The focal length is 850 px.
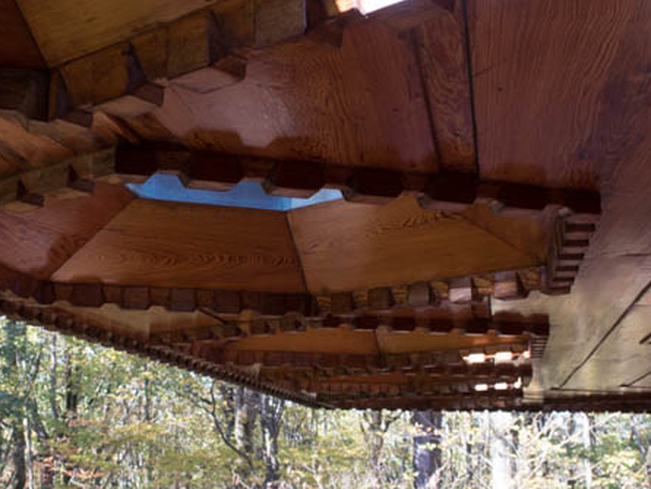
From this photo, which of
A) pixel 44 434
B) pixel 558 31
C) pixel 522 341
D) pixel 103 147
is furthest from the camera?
pixel 44 434

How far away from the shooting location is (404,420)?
13.9 metres

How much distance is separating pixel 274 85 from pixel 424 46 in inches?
9.3

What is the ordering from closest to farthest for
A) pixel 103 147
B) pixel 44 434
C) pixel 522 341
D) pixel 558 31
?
pixel 558 31 < pixel 103 147 < pixel 522 341 < pixel 44 434

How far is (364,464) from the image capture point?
1299 centimetres

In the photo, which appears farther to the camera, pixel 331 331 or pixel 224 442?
pixel 224 442

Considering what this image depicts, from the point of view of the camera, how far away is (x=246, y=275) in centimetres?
287

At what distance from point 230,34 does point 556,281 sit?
1492 mm

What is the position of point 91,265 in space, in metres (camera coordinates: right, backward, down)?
(-0.75, -2.70, 0.07)

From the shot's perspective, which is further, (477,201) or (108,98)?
(477,201)

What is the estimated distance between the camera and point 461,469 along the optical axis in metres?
13.0

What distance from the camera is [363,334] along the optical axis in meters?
3.93

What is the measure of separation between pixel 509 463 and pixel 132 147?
12.1 m

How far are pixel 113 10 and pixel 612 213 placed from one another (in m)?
1.07

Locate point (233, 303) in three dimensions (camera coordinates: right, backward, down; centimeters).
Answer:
(-33, -300, 21)

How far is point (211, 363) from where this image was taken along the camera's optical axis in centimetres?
455

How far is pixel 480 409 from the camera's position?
23.7 feet

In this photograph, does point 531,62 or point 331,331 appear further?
point 331,331

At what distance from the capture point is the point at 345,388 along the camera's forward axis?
5.81m

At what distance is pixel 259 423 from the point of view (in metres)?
14.3

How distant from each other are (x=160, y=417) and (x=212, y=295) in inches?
488

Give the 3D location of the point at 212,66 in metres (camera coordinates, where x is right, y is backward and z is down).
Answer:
(-0.13, -1.01, -0.21)

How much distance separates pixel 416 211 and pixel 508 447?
11.0 metres
